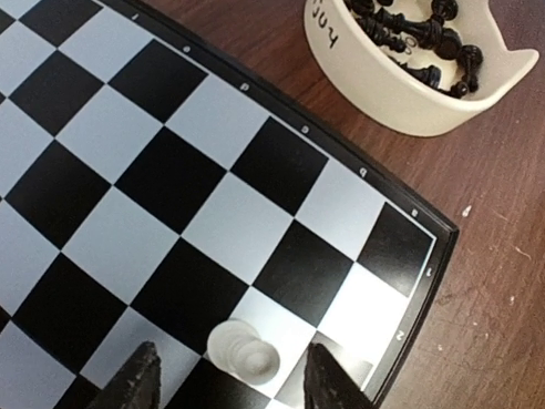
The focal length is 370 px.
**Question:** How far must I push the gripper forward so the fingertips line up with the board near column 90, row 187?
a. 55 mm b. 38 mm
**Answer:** a

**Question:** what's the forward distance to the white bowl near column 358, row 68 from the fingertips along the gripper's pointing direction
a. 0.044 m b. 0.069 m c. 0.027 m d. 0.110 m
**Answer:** d

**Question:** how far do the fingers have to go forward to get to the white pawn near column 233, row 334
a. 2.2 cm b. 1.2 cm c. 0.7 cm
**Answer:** a

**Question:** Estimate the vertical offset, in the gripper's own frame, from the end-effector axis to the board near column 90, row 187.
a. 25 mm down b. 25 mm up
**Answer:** b

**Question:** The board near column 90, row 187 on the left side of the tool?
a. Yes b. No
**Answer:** a

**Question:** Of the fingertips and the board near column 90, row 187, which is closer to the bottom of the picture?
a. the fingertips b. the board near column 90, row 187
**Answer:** a

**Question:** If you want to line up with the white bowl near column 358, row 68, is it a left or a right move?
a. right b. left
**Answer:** a

